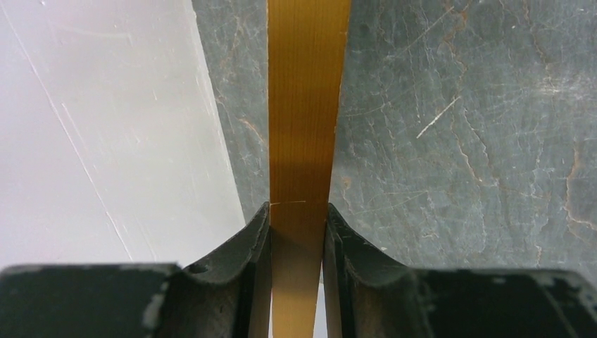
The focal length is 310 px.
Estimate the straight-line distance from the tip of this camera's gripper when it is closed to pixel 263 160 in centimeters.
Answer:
41.9

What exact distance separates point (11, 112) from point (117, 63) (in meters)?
0.139

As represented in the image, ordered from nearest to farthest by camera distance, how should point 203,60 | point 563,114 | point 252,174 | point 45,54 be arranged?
point 563,114
point 45,54
point 203,60
point 252,174

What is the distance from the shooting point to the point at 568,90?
275 millimetres

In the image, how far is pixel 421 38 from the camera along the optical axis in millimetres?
324

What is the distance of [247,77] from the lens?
0.491m

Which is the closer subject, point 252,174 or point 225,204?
point 252,174

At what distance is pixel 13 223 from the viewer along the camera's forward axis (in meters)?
0.373

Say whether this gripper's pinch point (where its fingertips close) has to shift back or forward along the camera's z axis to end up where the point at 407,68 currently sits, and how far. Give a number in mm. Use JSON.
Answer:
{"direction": "forward", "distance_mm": 196}

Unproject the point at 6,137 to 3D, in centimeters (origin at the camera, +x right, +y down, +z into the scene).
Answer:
(-34.9, -3.8, 35.5)

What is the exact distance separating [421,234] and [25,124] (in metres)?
0.531

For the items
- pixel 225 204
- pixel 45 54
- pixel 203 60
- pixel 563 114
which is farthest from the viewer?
pixel 225 204

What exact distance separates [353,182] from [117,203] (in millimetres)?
365

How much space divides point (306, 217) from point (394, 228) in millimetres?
378

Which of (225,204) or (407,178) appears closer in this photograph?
(407,178)

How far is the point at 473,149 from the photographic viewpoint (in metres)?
0.343

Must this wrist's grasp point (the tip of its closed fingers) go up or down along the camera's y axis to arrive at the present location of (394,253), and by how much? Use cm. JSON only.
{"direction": "down", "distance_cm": 11.3}

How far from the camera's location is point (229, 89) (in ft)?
1.737

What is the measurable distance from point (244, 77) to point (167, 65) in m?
0.127

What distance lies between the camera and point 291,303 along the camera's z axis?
13.5 centimetres

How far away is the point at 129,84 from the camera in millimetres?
453

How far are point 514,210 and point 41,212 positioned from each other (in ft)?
1.920

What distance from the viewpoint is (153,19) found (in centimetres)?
46.4

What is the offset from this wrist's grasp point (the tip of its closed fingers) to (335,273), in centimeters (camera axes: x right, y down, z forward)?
(1.1, 1.2, -6.1)

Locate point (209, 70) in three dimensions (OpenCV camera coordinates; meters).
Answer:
(-0.166, -0.175, 0.535)

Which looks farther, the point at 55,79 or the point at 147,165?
the point at 147,165

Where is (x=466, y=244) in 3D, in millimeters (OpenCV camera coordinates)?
(215, 98, 401)
